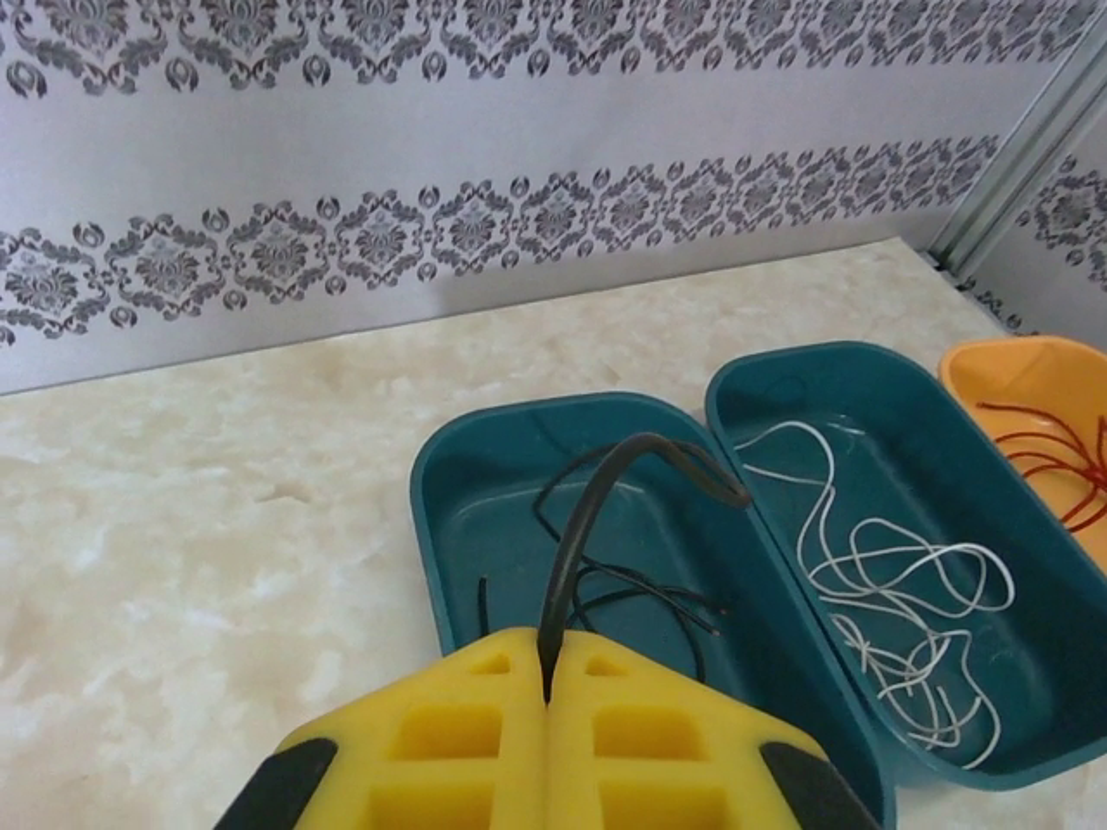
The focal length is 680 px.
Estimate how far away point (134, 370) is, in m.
0.41
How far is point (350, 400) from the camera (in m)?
0.42
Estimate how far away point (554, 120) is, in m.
0.40
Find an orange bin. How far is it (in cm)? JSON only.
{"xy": [1055, 376], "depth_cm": 48.9}
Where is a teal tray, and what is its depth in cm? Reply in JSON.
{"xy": [921, 467], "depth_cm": 43.1}
